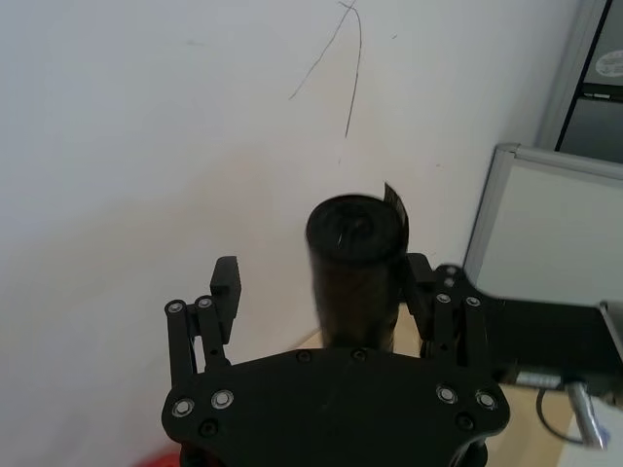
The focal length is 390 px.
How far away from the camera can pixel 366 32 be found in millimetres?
311

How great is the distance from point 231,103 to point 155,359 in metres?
0.207

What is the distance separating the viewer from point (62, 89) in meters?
0.184

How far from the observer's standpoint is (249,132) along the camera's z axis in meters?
0.272

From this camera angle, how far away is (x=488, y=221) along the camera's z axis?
0.703 meters

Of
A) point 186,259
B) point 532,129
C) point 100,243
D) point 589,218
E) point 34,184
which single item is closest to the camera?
point 34,184

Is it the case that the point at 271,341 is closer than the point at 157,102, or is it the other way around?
the point at 157,102

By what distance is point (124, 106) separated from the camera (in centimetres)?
20.6

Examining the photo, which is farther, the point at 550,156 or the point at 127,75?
the point at 550,156

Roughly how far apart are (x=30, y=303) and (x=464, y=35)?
0.471 meters

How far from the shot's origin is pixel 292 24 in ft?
0.846

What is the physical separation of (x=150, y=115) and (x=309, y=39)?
4.98 inches

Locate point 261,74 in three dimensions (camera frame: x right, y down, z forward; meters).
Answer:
(-0.035, -0.103, 0.257)

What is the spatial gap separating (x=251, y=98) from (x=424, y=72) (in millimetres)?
222

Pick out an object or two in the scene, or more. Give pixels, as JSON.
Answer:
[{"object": "garbage bag", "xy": [354, 264]}]

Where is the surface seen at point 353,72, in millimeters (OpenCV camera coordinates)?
(34, -130, 319)

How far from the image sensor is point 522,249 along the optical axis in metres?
0.677

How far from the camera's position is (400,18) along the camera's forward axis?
336 millimetres
